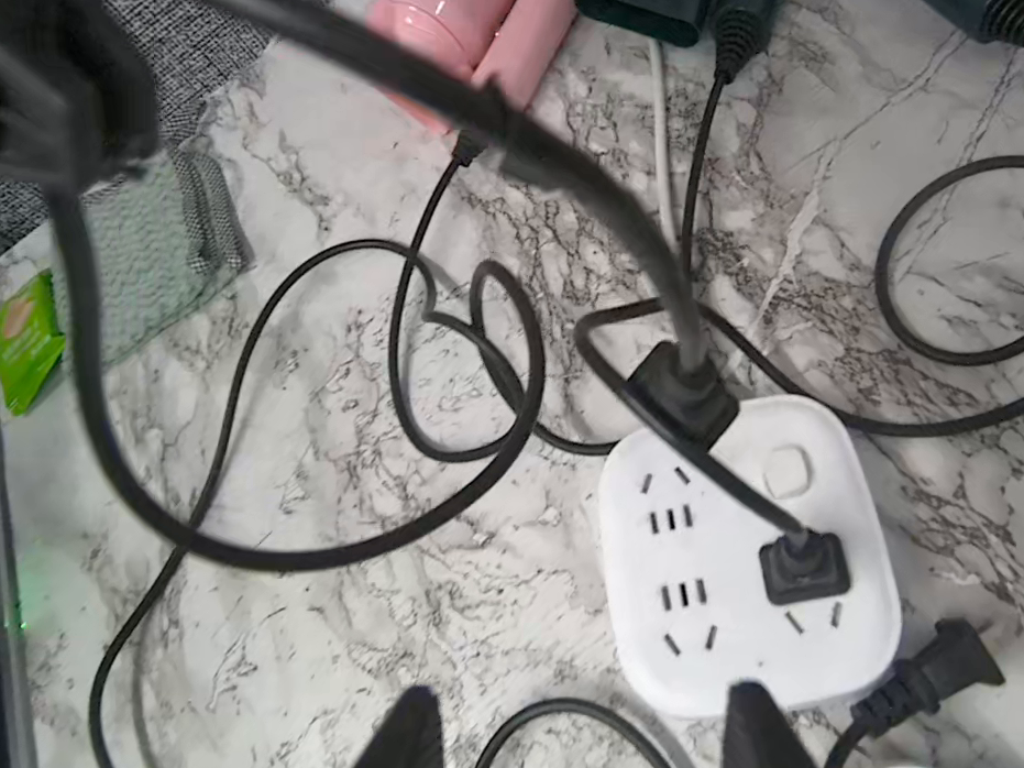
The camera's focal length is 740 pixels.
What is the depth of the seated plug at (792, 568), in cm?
24.1
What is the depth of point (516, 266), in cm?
38.5
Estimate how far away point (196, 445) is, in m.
0.400
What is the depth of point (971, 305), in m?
0.305
